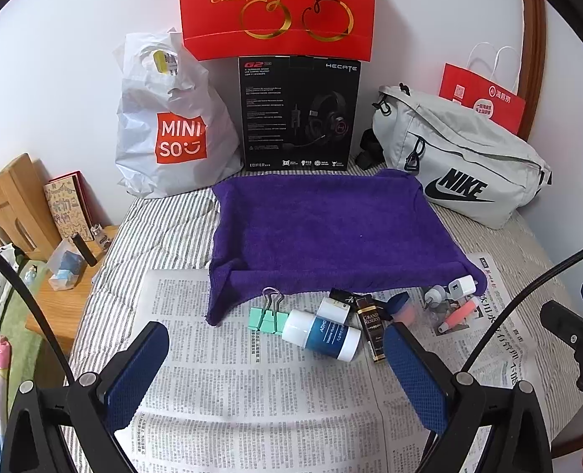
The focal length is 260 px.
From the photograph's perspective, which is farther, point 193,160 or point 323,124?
point 323,124

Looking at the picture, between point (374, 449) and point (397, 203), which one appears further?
point (397, 203)

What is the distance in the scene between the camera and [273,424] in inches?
7.47

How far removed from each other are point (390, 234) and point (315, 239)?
12.2 cm

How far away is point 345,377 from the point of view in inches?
9.00

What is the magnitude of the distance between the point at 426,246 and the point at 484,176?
0.629 feet

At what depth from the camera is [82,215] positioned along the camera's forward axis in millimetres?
554

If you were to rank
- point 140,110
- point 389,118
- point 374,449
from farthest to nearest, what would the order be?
point 389,118 → point 140,110 → point 374,449

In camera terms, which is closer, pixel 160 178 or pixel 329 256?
pixel 329 256

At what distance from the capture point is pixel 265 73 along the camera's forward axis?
367 mm

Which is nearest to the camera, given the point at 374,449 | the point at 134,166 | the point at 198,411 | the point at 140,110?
the point at 374,449

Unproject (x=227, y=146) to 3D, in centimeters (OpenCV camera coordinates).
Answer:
(-11.5, -16.4, 43.5)

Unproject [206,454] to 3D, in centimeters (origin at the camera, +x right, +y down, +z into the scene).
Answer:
(-7.4, 19.6, 15.9)

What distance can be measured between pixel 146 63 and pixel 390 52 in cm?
47.1

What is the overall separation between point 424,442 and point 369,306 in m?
0.168

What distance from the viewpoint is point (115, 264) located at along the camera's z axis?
0.325 meters

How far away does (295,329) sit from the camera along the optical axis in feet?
0.780

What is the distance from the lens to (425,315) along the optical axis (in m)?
0.282

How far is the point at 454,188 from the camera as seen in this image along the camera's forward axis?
0.401 meters

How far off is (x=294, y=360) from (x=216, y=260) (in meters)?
0.140

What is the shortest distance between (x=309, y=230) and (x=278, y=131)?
0.677 ft

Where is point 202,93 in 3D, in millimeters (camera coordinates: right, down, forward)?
(-124, -208, 313)

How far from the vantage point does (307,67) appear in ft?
1.200
